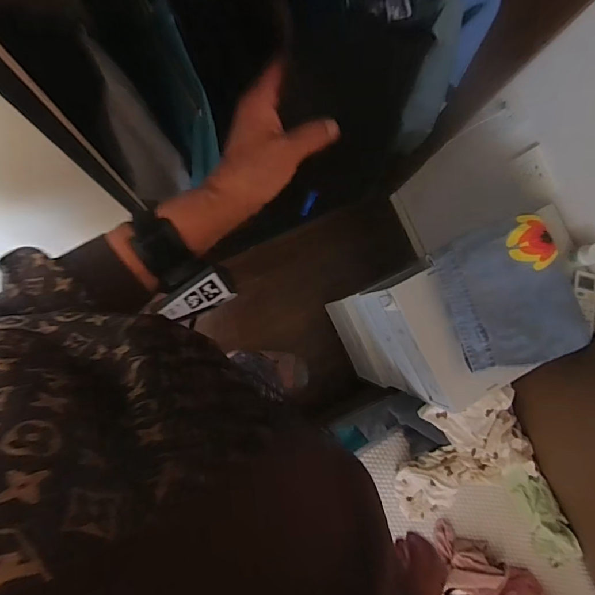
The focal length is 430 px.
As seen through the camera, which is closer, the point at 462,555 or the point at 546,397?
the point at 462,555

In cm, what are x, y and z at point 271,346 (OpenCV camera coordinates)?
(-9.4, 17.5, 154.1)

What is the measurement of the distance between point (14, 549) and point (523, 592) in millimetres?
1169

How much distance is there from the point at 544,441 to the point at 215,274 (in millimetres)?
1253

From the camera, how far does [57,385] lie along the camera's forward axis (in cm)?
16.5

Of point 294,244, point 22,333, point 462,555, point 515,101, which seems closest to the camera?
point 22,333

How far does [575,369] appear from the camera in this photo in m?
1.092

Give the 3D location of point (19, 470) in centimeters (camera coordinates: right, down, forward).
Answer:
(-7.8, 4.9, 12.0)

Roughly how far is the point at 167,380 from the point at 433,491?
0.859 meters

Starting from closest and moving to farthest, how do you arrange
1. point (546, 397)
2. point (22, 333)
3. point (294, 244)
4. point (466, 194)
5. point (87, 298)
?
point (22, 333) < point (87, 298) < point (466, 194) < point (546, 397) < point (294, 244)

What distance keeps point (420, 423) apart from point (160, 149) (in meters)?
0.748

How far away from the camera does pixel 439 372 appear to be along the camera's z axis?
34.43 inches

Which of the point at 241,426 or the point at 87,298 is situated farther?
the point at 87,298

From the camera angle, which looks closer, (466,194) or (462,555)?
(462,555)

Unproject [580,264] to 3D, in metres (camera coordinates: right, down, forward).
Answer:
(0.534, -0.062, 0.807)

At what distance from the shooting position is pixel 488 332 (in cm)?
76.7

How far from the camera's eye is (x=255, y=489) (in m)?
0.272

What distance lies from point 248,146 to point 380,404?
2.682 ft

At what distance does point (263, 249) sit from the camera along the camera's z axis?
1438mm

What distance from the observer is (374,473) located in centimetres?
95.4

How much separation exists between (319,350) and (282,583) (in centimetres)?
126.5

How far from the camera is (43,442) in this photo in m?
0.132

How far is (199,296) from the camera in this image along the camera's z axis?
36.0 cm
